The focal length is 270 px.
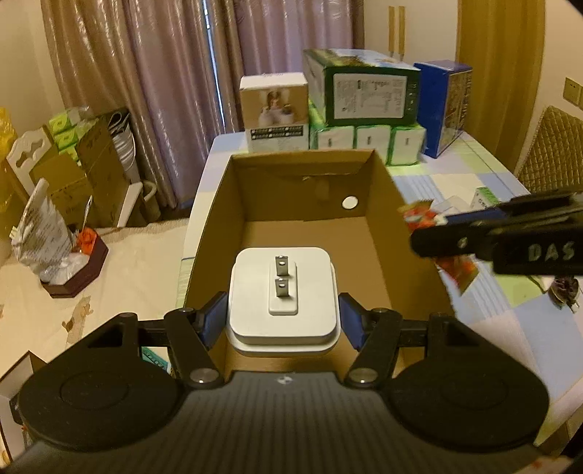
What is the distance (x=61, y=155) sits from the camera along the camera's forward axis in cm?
72.3

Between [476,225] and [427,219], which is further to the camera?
[427,219]

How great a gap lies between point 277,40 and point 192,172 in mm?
982

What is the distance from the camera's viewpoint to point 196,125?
1.495m

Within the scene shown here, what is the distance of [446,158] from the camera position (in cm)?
59.8

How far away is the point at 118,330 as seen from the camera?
0.079 meters

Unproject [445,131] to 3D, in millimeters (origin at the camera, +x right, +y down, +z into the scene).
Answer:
(404, -249, 562)

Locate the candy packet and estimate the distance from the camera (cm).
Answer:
[419,217], 16.0 cm

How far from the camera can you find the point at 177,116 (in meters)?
1.435

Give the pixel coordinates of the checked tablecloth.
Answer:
(510, 321)

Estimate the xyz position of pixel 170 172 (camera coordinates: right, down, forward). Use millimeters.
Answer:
(-745, -383, 1639)

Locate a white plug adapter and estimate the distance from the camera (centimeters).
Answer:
(282, 297), 13.4 centimeters

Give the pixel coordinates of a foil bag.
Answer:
(40, 233)

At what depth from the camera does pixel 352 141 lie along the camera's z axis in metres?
0.530

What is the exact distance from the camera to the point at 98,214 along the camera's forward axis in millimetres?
905

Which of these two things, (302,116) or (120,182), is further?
(120,182)

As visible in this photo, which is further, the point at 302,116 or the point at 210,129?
the point at 210,129

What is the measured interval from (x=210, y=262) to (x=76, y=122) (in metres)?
1.221

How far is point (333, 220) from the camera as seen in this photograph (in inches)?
17.85

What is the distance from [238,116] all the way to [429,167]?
3.979 ft

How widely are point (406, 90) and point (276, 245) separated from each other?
40.4cm

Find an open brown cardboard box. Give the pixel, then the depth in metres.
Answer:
[383, 204], 0.355 metres
